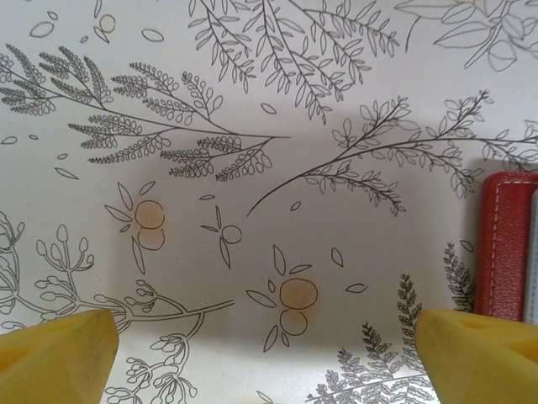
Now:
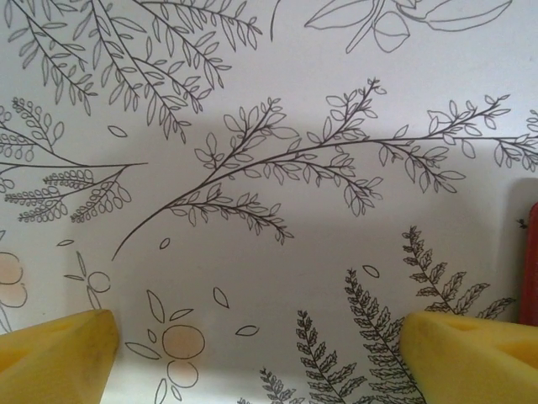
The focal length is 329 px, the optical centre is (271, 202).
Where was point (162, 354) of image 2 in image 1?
[278, 303]
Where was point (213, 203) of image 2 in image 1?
[342, 176]
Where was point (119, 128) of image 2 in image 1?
[271, 106]
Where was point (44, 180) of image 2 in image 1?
[198, 142]
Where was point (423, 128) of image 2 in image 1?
[520, 133]
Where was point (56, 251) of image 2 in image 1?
[198, 204]
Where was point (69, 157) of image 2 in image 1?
[223, 125]
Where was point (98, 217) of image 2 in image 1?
[240, 178]
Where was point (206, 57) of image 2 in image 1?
[351, 58]
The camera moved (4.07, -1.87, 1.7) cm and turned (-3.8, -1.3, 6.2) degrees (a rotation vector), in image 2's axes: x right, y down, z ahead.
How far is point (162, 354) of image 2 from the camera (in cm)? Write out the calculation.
In image 1: (278, 303)
Lens distortion: small
Corrected for the turn = (278, 303) rotated by (3.8, 1.3, -6.2) degrees = (295, 278)
Parallax in x = 295 − 162 = 133 px
Pixels from centre = 295 − 271 = 24 px
Depth = (focal length × move right − pixels from centre × move ahead) ÷ parallax = (329 × 4.07 − 24 × 1.7) ÷ 133 = (1339.03 − 40.8) ÷ 133 = 1298.23 ÷ 133 = 9.8 cm
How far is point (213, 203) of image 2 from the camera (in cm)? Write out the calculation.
In image 1: (342, 176)
Lens distortion: small
Corrected for the turn = (342, 176) rotated by (3.8, 1.3, -6.2) degrees = (346, 146)
Parallax in x = 346 − 213 = 133 px
Pixels from centre = 346 − 271 = 75 px
Depth = (focal length × move right − pixels from centre × move ahead) ÷ parallax = (329 × 4.07 − 75 × 1.7) ÷ 133 = (1339.03 − 127.5) ÷ 133 = 1211.53 ÷ 133 = 9.1 cm
